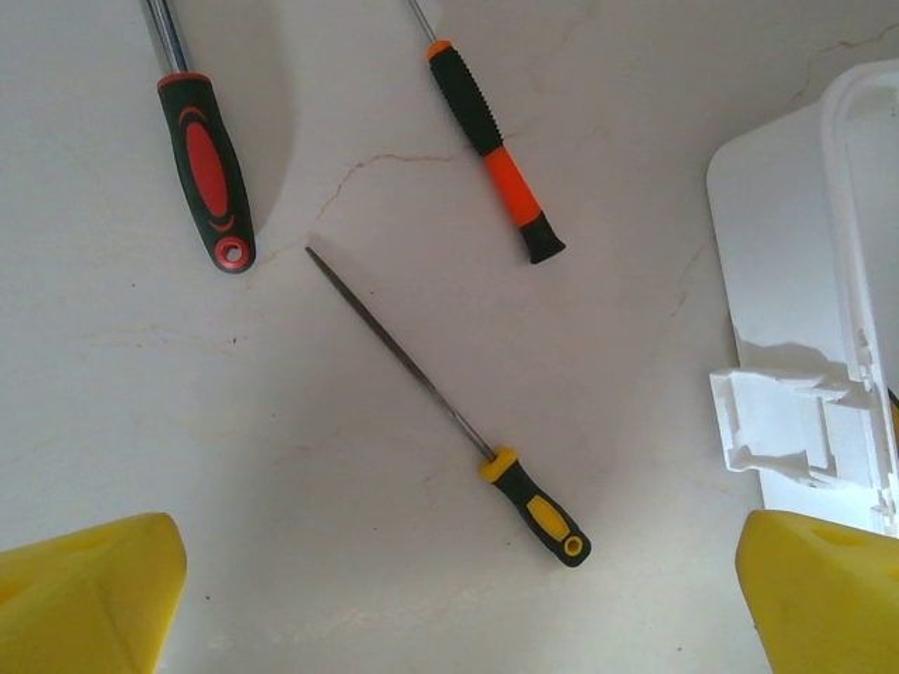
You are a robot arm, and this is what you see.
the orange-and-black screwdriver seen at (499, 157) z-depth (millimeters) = 219
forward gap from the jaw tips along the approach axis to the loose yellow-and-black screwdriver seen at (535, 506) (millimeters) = 105
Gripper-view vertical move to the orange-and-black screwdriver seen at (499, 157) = up
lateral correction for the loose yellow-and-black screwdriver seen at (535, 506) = right
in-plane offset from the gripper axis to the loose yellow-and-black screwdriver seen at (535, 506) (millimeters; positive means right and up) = (33, -89)
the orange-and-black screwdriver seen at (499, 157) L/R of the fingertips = right
